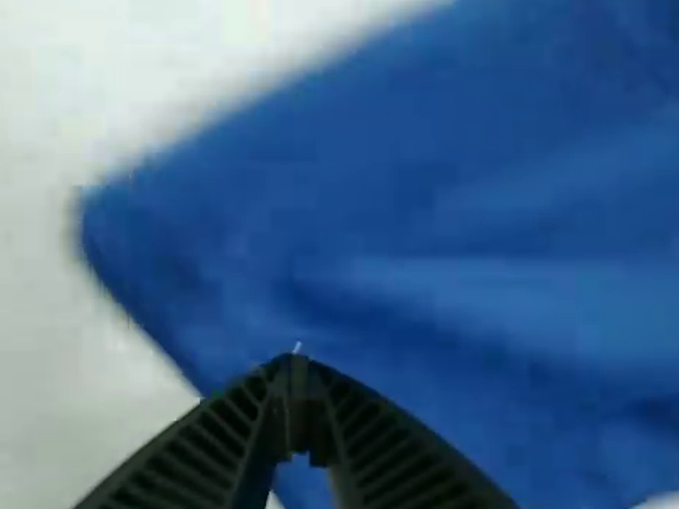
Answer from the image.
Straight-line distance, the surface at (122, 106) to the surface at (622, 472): 7 in.
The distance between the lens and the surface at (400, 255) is 7 in.
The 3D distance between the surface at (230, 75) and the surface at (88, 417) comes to 4 in.
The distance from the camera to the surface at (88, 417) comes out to 7 in.
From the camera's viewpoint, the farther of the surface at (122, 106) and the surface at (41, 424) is the surface at (41, 424).
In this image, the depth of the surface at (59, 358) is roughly 7 in.
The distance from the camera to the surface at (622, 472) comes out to 8 in.
